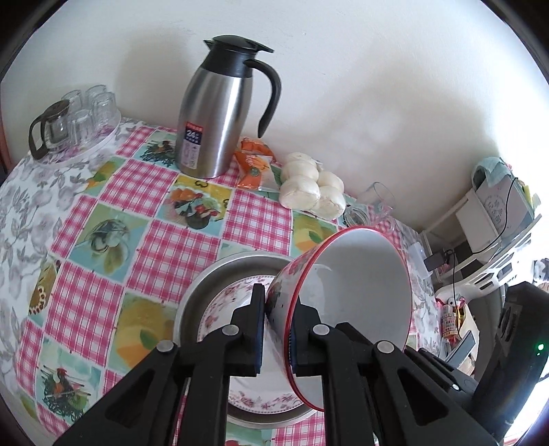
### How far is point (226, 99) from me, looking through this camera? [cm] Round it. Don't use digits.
twenty-eight centimetres

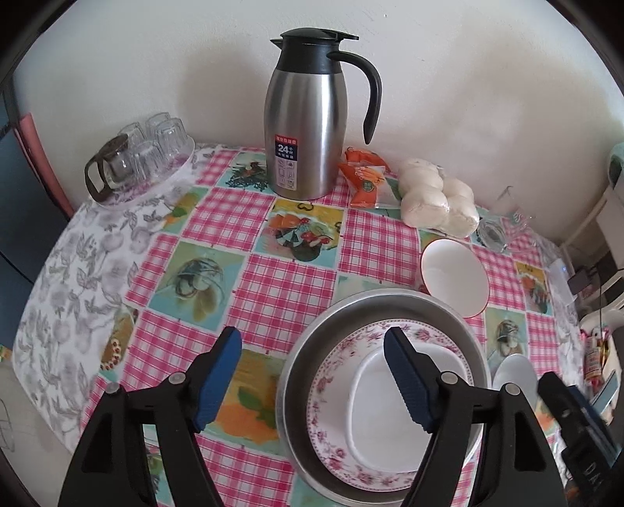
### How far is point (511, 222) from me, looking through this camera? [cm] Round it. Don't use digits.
thirty-one centimetres

